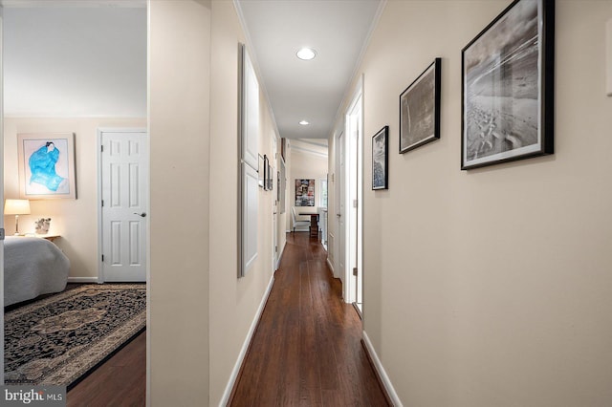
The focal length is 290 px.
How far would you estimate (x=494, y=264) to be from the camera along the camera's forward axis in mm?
811

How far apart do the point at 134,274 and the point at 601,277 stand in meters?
4.81

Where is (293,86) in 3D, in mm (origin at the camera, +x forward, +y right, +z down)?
(3119, -141, -1276)

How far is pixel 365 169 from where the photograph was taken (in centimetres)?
242

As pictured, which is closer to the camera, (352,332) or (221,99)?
(221,99)

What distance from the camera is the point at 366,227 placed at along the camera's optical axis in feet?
7.71

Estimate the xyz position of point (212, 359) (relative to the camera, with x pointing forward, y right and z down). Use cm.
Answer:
(136, -44, 74)

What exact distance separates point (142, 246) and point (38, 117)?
239 centimetres

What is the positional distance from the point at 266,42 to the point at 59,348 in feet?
9.36

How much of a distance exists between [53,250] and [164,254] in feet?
11.4

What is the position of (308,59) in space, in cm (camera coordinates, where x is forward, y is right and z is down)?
(253, 2, -127)

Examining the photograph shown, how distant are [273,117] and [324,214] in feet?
15.2

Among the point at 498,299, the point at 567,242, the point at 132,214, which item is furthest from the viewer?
the point at 132,214

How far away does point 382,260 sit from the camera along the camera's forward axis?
188 cm

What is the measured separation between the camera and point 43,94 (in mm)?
3418

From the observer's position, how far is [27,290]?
3.23 m

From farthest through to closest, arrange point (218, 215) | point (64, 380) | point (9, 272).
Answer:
point (9, 272) > point (64, 380) > point (218, 215)

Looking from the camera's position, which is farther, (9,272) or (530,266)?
(9,272)

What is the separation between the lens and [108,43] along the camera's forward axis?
2338 mm

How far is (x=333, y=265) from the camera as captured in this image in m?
4.66

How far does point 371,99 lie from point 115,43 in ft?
6.99

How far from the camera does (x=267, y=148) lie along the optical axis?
3381mm

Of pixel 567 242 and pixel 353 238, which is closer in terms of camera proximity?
pixel 567 242
